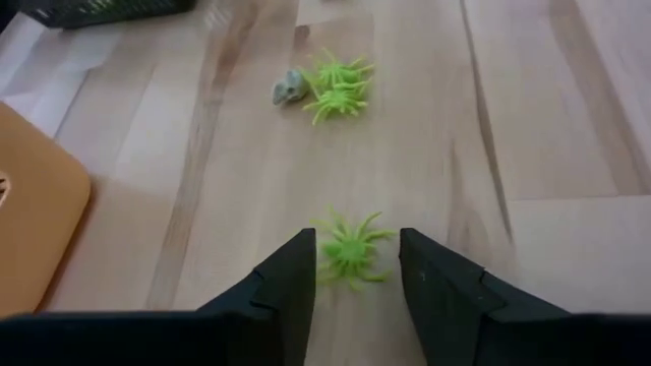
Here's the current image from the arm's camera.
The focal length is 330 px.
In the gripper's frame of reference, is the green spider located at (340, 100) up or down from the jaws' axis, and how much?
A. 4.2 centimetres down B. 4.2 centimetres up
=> B. 4.2 centimetres up
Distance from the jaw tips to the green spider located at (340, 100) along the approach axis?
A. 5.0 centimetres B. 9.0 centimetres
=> A. 5.0 centimetres
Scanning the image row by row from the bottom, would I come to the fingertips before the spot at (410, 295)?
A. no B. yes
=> A. no
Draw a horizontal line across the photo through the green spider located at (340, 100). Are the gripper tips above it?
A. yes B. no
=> B. no
